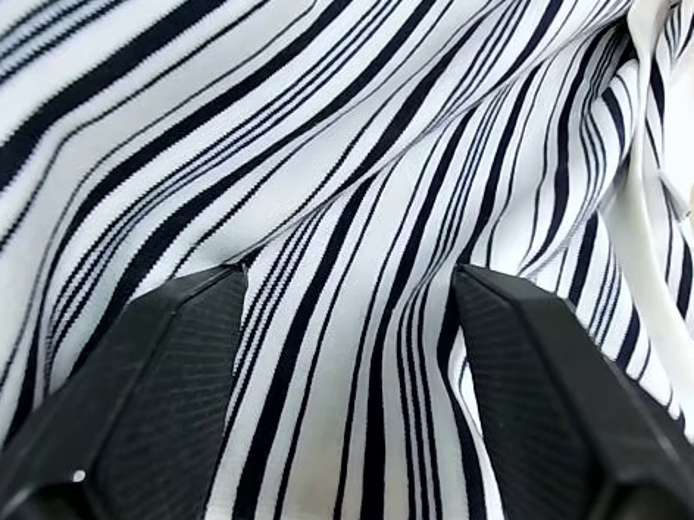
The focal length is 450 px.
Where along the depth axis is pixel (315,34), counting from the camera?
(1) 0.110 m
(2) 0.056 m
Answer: (1)
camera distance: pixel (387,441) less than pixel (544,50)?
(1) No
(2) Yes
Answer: (2)
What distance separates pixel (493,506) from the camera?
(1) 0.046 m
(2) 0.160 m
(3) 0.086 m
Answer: (3)
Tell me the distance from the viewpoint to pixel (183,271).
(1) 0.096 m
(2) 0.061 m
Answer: (1)
